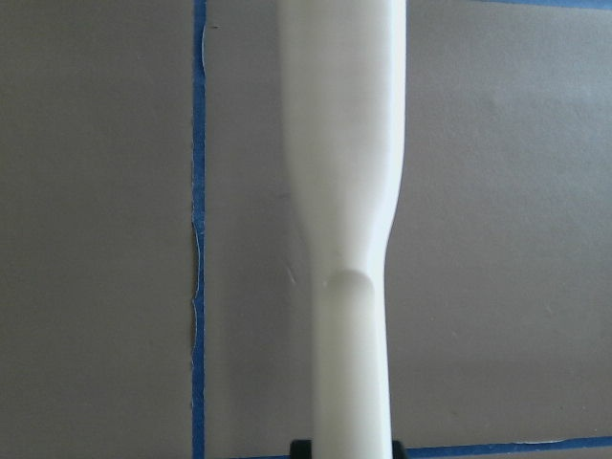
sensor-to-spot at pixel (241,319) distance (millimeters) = 372
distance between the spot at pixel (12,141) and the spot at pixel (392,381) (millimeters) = 368
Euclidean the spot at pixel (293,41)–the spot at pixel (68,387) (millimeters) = 340
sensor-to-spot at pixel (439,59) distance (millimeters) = 373
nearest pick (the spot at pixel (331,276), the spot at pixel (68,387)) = spot at pixel (331,276)
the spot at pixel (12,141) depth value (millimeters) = 342
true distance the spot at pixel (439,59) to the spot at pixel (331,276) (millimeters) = 295
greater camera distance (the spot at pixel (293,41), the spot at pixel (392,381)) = spot at pixel (392,381)
